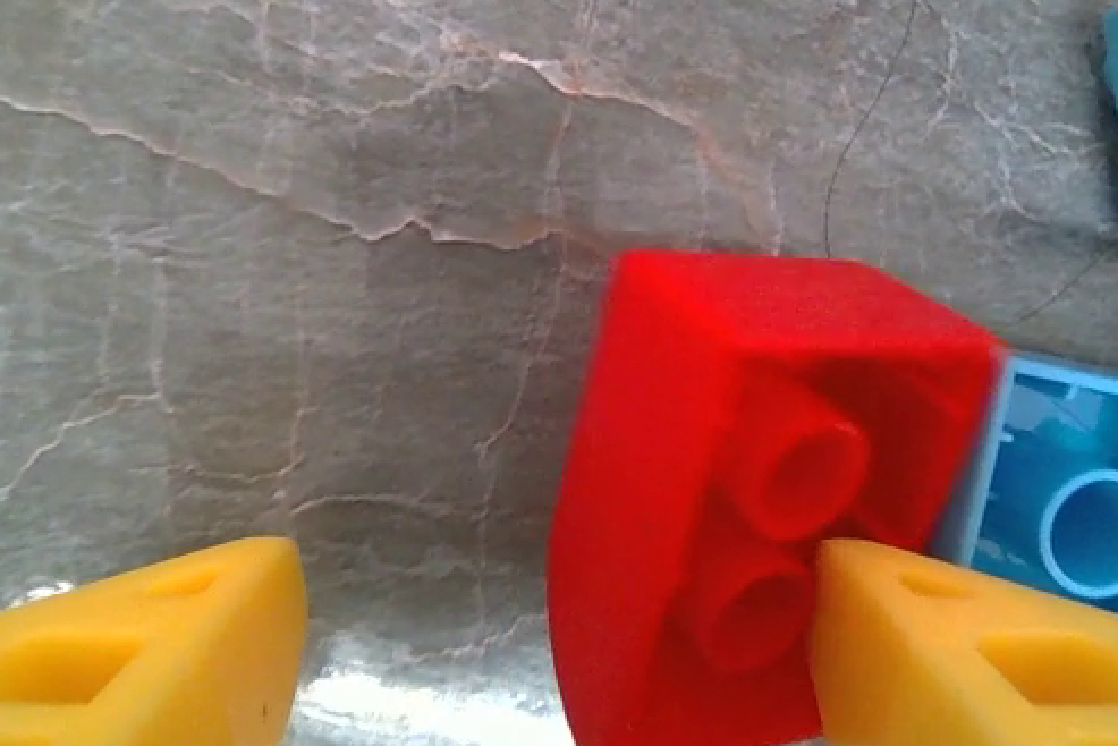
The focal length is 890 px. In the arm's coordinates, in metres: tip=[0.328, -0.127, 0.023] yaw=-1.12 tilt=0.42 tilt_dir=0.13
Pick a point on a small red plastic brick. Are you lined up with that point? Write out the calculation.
Small red plastic brick: at (776, 407)
Going straight down, the gripper lands at: (549, 569)
Gap right in the image ≈ 0.016 m
Gap up in the image ≈ 0.022 m
Image right, in the arm's axes = (cos(yaw), sin(yaw)) = (cos(-1.12), sin(-1.12)) = (0.436, -0.900)
Image up, in the arm's axes = (-sin(yaw), cos(yaw)) = (0.900, 0.436)
Move = gap right · image right + gap up · image up = 0.016 · (0.436, -0.900) + 0.022 · (0.900, 0.436) = (0.027, -0.005) m
Goal = tip + move = (0.328, -0.127) + (0.027, -0.005) = (0.355, -0.132) m
Distance to move = √(0.027² + (-0.005)²) = 0.027 m
Lined up (within 0.02 m)? 0.027 ≥ 0.02, so no
